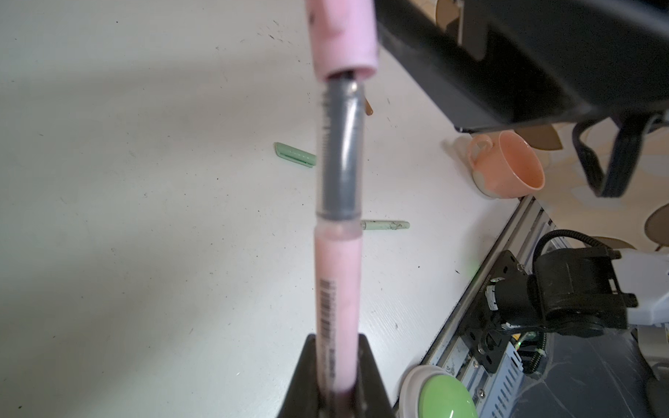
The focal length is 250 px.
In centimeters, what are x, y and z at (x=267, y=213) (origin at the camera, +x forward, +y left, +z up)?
(29.1, 7.8, -0.5)

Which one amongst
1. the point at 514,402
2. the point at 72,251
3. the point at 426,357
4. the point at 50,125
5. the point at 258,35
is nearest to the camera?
the point at 72,251

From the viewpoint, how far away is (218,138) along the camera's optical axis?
0.30 metres

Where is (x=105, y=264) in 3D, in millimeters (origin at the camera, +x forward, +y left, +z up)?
(215, 199, -45)

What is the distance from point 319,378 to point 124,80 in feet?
1.19

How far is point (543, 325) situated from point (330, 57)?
0.41 meters

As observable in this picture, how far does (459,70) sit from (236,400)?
0.27 m

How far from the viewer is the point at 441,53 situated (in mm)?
66

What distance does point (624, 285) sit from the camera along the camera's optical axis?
249 millimetres

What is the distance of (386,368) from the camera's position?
0.28 meters

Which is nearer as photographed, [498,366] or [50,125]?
[50,125]

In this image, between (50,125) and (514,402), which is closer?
(50,125)

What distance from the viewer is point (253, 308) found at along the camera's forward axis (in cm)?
24.9

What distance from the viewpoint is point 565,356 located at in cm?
40.3

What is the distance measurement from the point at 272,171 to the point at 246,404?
228 mm

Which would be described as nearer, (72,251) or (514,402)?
(72,251)

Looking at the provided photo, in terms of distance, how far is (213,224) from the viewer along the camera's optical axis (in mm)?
263

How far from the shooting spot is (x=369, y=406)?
6.2 cm

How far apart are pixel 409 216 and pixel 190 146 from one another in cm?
30.8

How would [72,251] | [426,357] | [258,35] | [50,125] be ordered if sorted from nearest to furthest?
1. [72,251]
2. [50,125]
3. [426,357]
4. [258,35]

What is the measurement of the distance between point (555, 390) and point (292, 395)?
0.51 m

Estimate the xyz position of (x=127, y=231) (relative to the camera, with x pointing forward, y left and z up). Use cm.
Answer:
(23.0, 19.2, -1.9)

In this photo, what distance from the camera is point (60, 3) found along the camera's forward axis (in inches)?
11.14
